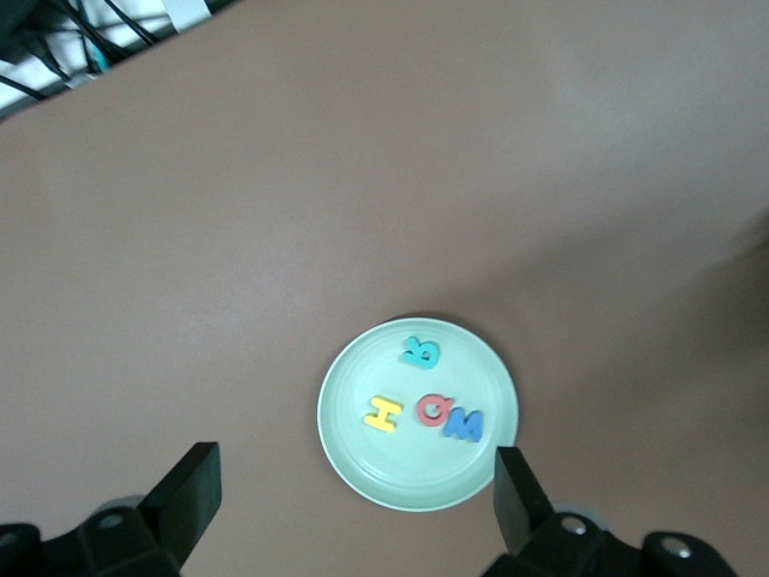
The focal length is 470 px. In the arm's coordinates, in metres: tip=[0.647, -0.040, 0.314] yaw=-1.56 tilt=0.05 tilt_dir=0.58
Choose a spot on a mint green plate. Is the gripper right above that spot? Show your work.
Mint green plate: at (412, 468)
Going straight down, the gripper lands at: (387, 340)
Gap right in the image ~ 0.025 m
Gap up in the image ~ -0.137 m
Image right, in the arm's axes = (cos(yaw), sin(yaw)) = (cos(-1.56), sin(-1.56)) = (0.011, -1.000)
Image up, in the arm's axes = (-sin(yaw), cos(yaw)) = (1.000, 0.011)
Move = gap right * image right + gap up * image up = 0.025 * (0.011, -1.000) + (-0.137) * (1.000, 0.011) = (-0.137, -0.027) m
Target = tip + move = (0.647, -0.040) + (-0.137, -0.027) = (0.510, -0.067) m
Distance to move = sqrt((-0.137)**2 + (-0.027)**2) = 0.140 m
Lined up (within 0.02 m)? 0.140 >= 0.02, so no
